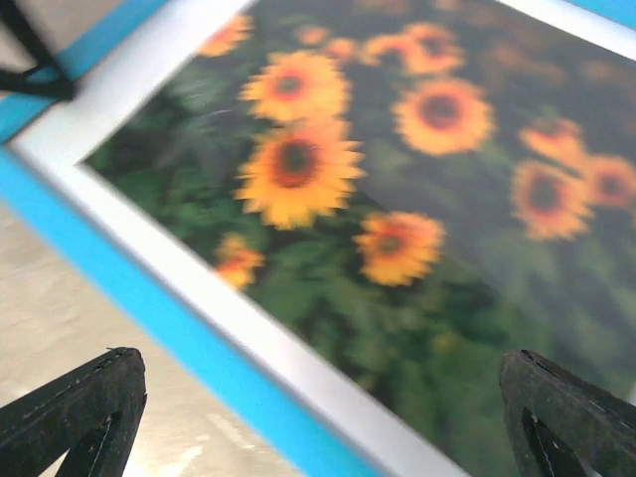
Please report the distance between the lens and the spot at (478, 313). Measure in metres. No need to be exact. 0.19 m.
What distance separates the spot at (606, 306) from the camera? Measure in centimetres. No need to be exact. 19 cm.
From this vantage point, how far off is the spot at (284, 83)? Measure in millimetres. 251 mm.
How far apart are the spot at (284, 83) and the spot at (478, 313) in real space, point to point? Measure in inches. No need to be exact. 7 in.
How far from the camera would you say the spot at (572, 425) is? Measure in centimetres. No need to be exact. 7 cm.
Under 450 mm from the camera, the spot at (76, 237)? Yes.
